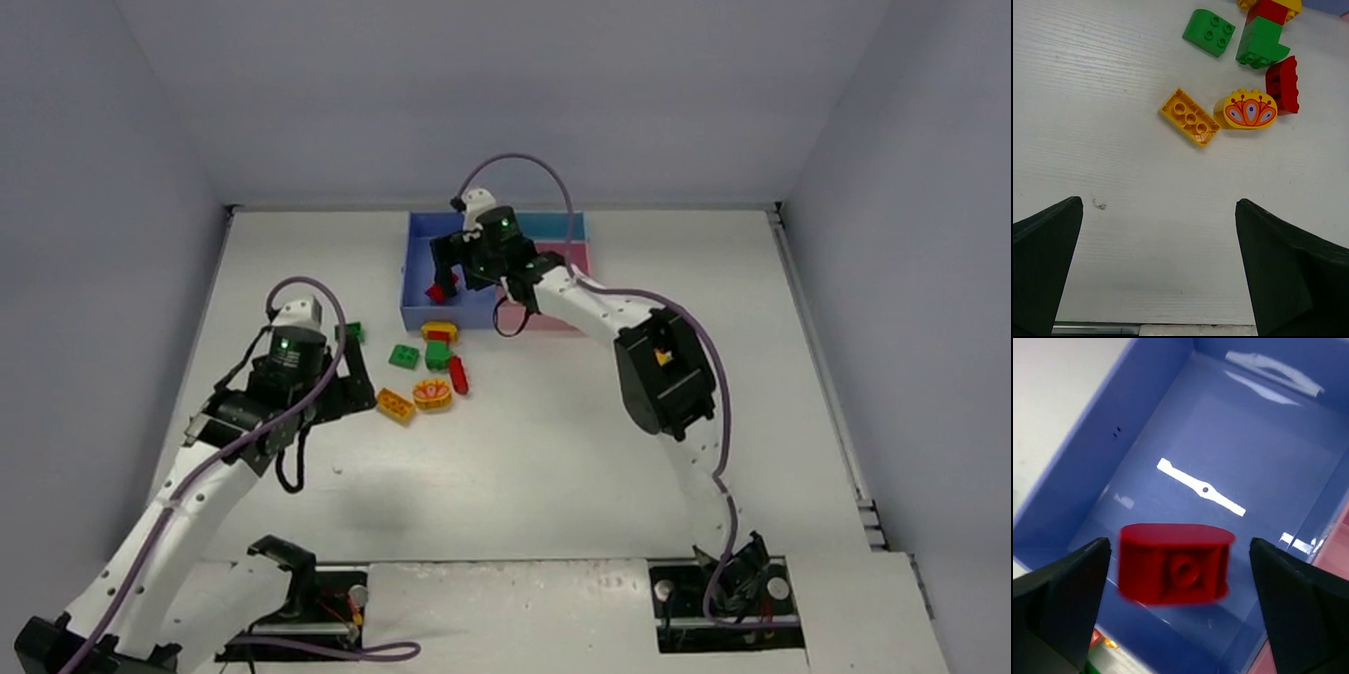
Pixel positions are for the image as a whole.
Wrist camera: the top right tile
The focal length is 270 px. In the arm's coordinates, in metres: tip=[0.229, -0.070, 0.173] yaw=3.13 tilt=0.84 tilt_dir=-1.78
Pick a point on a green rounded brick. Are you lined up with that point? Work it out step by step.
Green rounded brick: pixel (1207, 32)
Going straight down, the gripper lands at: (1131, 178)
Gap right in the image ≈ 0.076 m
Gap up in the image ≈ 0.154 m
Image right, in the arm's axes = (cos(yaw), sin(yaw)) = (cos(3.13), sin(3.13)) = (-1.000, 0.012)
Image up, in the arm's axes = (-sin(yaw), cos(yaw)) = (-0.012, -1.000)
Move = gap right × image right + gap up × image up = 0.076 × (-1.000, 0.012) + 0.154 × (-0.012, -1.000) = (-0.078, -0.153) m
Target = tip + move = (0.229, -0.070) + (-0.078, -0.153) = (0.151, -0.223) m
Length of the move = √((-0.078)² + (-0.153)²) = 0.172 m
Lined up (within 0.02 m)? 0.172 ≥ 0.02, so no
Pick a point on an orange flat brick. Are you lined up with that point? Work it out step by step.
Orange flat brick: pixel (1189, 124)
Going straight down, the gripper lands at: (1131, 178)
Gap right in the image ≈ 0.057 m
Gap up in the image ≈ 0.058 m
Image right, in the arm's axes = (cos(yaw), sin(yaw)) = (cos(3.13), sin(3.13)) = (-1.000, 0.012)
Image up, in the arm's axes = (-sin(yaw), cos(yaw)) = (-0.012, -1.000)
Move = gap right × image right + gap up × image up = 0.057 × (-1.000, 0.012) + 0.058 × (-0.012, -1.000) = (-0.058, -0.057) m
Target = tip + move = (0.229, -0.070) + (-0.058, -0.057) = (0.171, -0.127) m
Length of the move = √((-0.058)² + (-0.057)²) = 0.081 m
Lined up (within 0.02 m)? 0.081 ≥ 0.02, so no
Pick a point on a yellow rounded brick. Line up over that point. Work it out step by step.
Yellow rounded brick: pixel (1249, 112)
Going straight down, the gripper lands at: (1131, 178)
Gap right in the image ≈ 0.120 m
Gap up in the image ≈ 0.071 m
Image right, in the arm's axes = (cos(yaw), sin(yaw)) = (cos(3.13), sin(3.13)) = (-1.000, 0.012)
Image up, in the arm's axes = (-sin(yaw), cos(yaw)) = (-0.012, -1.000)
Move = gap right × image right + gap up × image up = 0.120 × (-1.000, 0.012) + 0.071 × (-0.012, -1.000) = (-0.121, -0.070) m
Target = tip + move = (0.229, -0.070) + (-0.121, -0.070) = (0.108, -0.140) m
Length of the move = √((-0.121)² + (-0.070)²) = 0.140 m
Lined up before moving (within 0.02 m)? 0.140 ≥ 0.02, so no
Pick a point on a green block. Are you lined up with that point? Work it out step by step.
Green block: pixel (1262, 44)
Going straight down, the gripper lands at: (1131, 178)
Gap right in the image ≈ 0.132 m
Gap up in the image ≈ 0.143 m
Image right, in the arm's axes = (cos(yaw), sin(yaw)) = (cos(3.13), sin(3.13)) = (-1.000, 0.012)
Image up, in the arm's axes = (-sin(yaw), cos(yaw)) = (-0.012, -1.000)
Move = gap right × image right + gap up × image up = 0.132 × (-1.000, 0.012) + 0.143 × (-0.012, -1.000) = (-0.134, -0.141) m
Target = tip + move = (0.229, -0.070) + (-0.134, -0.141) = (0.095, -0.211) m
Length of the move = √((-0.134)² + (-0.141)²) = 0.195 m
Lined up (within 0.02 m)? 0.195 ≥ 0.02, so no
